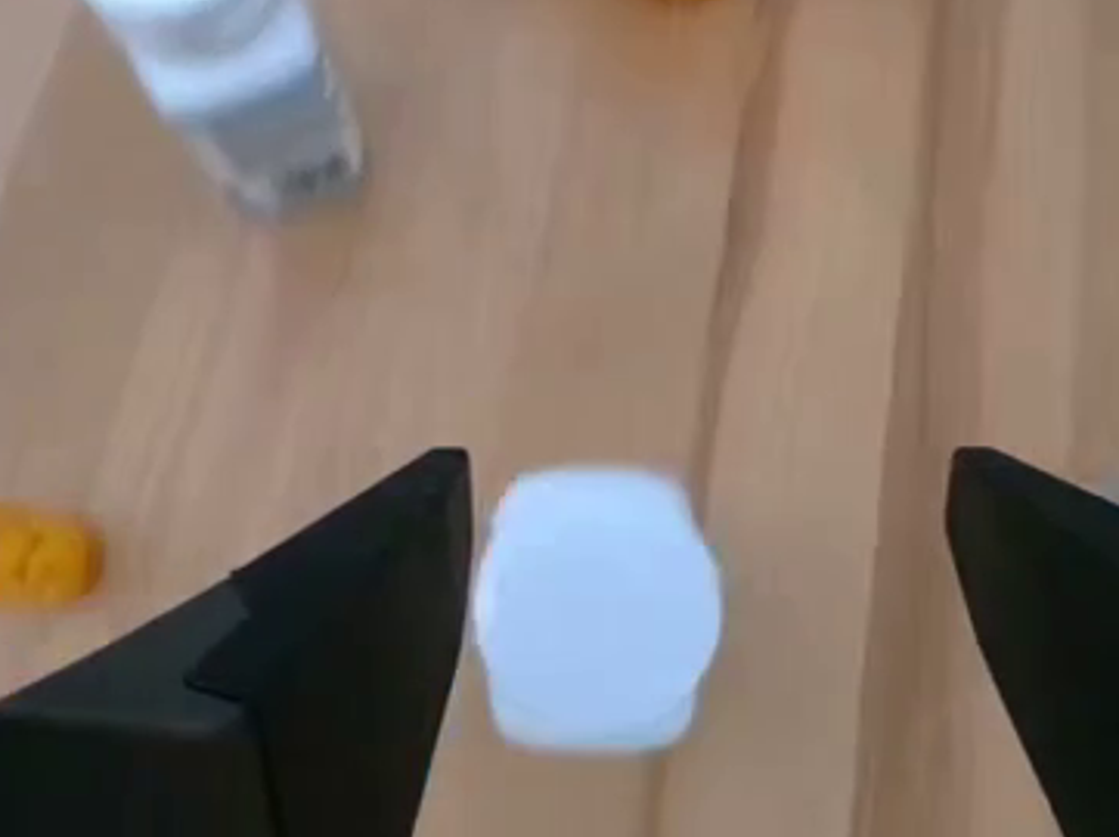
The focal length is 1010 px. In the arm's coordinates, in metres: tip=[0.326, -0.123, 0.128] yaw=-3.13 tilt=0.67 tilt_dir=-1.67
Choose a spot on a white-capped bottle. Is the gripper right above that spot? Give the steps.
White-capped bottle: at (596, 612)
Going straight down, the gripper lands at: (648, 545)
Gap right in the image ≈ -0.008 m
Gap up in the image ≈ -0.010 m
Image right, in the arm's axes = (cos(yaw), sin(yaw)) = (cos(-3.13), sin(-3.13)) = (-1.000, -0.012)
Image up, in the arm's axes = (-sin(yaw), cos(yaw)) = (0.012, -1.000)
Move = gap right × image right + gap up × image up = -0.008 × (-1.000, -0.012) + (-0.010) × (0.012, -1.000) = (0.008, 0.010) m
Goal = tip + move = (0.326, -0.123) + (0.008, 0.010) = (0.334, -0.113) m
Distance to move = √(0.008² + 0.010²) = 0.013 m
Lined up (within 0.02 m)? 0.013 < 0.02, so yes
